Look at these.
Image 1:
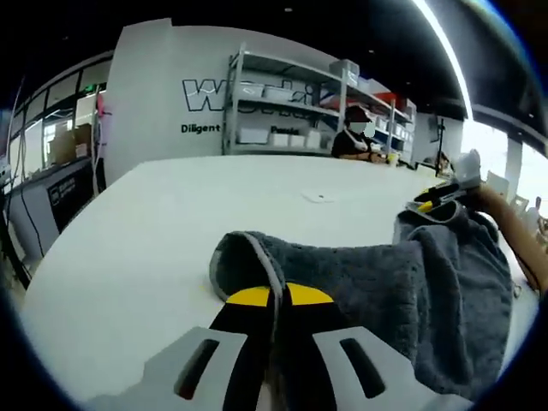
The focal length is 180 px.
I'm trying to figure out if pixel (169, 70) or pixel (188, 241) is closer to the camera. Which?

Pixel (188, 241)

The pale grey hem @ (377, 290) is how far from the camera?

0.115 meters

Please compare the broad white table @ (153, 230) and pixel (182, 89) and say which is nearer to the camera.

The broad white table @ (153, 230)

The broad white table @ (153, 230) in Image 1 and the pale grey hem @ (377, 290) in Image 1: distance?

0.240 meters

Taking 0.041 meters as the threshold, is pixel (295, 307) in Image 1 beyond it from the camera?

Yes

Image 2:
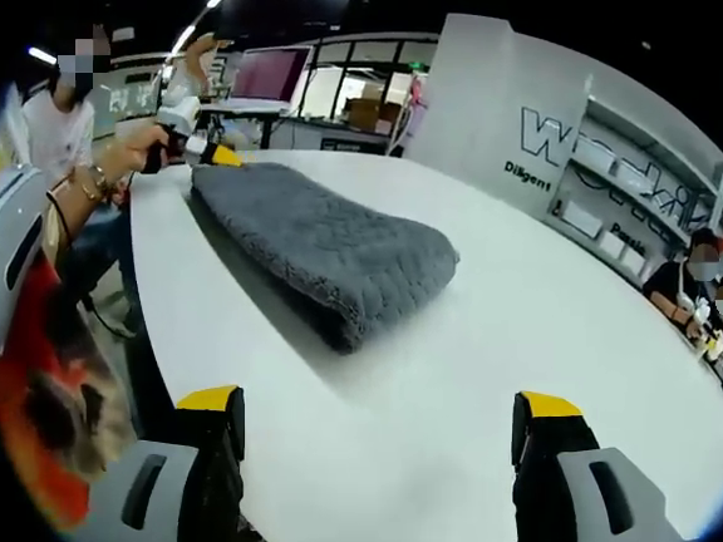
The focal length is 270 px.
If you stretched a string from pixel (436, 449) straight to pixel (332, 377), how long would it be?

0.081 meters

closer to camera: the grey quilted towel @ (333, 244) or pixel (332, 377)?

Pixel (332, 377)

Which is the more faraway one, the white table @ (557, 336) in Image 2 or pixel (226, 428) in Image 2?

The white table @ (557, 336) in Image 2

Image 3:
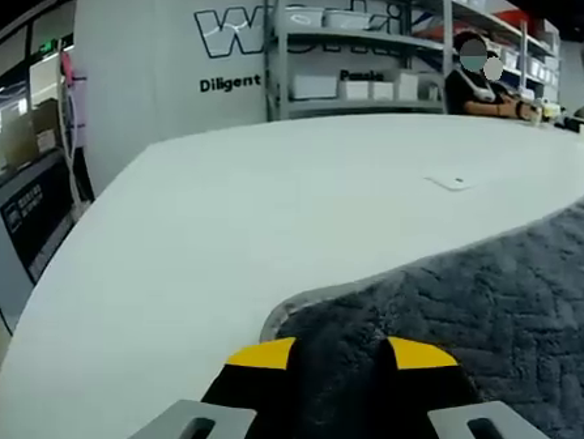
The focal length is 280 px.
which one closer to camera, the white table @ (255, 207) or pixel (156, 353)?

Pixel (156, 353)

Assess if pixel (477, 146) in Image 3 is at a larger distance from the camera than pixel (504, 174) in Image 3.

Yes

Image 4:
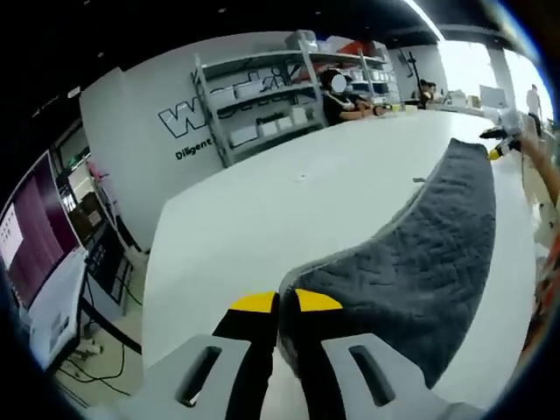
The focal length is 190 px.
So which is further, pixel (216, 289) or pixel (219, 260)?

Pixel (219, 260)

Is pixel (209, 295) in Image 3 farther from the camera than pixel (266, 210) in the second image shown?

No

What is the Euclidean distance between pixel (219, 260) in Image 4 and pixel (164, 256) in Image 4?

0.088 meters

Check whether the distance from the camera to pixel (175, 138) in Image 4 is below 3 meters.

Yes

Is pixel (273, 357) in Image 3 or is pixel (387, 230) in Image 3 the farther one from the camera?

Pixel (387, 230) in Image 3

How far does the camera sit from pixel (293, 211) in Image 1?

0.271 meters

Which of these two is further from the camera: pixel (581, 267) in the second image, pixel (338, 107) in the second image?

Pixel (338, 107) in the second image

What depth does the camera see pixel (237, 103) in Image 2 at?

0.719 meters

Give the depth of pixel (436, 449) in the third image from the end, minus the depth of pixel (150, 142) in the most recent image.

-1.613 meters

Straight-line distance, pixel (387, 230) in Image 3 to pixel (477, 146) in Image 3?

0.405 meters

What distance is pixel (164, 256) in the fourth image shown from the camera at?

0.205 meters

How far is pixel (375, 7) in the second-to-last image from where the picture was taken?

2.057 meters

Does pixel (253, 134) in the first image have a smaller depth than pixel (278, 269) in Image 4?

No

